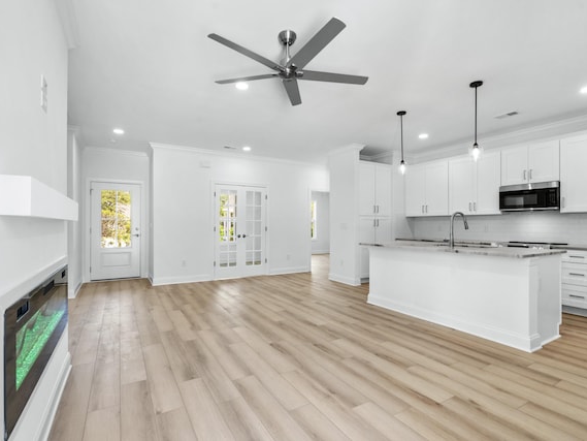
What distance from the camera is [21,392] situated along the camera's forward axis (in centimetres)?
129

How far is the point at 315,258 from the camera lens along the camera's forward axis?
10.3 metres

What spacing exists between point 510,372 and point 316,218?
9.65 meters

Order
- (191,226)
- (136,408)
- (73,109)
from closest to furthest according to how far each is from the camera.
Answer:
1. (136,408)
2. (73,109)
3. (191,226)

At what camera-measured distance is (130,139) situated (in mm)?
5490

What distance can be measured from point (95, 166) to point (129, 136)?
136 cm

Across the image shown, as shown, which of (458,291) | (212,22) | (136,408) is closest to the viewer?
(136,408)

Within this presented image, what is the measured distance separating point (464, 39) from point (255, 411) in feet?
10.7

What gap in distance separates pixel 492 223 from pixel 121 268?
7.29 meters

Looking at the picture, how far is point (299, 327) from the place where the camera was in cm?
338

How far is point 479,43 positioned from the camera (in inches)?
101

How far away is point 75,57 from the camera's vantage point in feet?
9.15

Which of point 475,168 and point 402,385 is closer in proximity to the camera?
point 402,385

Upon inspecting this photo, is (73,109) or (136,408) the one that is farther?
(73,109)

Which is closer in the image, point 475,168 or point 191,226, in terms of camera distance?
point 475,168

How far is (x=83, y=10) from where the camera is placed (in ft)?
7.23

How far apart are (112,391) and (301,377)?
1355mm

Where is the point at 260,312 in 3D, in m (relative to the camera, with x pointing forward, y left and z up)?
(4.00, 0.44, -1.23)

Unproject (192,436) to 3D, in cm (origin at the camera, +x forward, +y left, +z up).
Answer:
(167, 56, -120)

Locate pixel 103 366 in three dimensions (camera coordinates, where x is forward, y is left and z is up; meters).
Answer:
(2.52, 1.59, -1.22)

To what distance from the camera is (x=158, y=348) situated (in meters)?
2.85

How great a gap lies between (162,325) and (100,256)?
3565 mm

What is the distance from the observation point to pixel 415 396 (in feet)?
6.66
